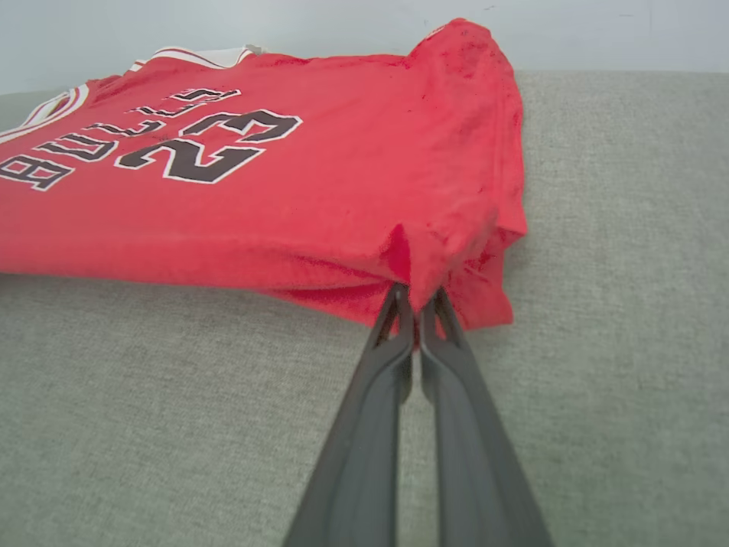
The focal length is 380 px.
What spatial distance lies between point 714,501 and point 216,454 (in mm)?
172

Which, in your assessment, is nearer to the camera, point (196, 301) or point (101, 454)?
point (101, 454)

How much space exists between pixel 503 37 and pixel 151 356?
44.1cm

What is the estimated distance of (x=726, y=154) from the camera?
0.18 m

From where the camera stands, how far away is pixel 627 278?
14.8 centimetres

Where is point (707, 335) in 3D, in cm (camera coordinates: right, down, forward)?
(13.4, 2.5, 12.9)

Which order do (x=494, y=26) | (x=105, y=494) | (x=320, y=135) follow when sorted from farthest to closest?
1. (x=494, y=26)
2. (x=320, y=135)
3. (x=105, y=494)

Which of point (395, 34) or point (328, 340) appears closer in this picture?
point (328, 340)

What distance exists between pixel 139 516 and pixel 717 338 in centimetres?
22.6

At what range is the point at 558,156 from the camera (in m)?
0.20

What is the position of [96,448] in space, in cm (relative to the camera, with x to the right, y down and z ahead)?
(-10.6, 6.9, 15.8)

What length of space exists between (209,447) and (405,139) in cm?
17.5

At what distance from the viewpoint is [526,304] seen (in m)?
0.15

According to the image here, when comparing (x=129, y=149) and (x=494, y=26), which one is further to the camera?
(x=494, y=26)

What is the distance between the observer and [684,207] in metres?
0.16

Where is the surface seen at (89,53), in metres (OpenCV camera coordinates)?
(-0.394, -0.316, 0.564)

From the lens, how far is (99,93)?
0.35 metres

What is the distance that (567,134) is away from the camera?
8.21 inches

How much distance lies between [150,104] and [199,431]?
27.4cm

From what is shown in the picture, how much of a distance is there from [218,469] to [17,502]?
0.09m

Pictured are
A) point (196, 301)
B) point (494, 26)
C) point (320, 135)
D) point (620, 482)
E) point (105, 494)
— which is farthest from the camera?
point (494, 26)

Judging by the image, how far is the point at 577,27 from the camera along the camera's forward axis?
359mm

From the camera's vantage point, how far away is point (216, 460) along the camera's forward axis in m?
0.14
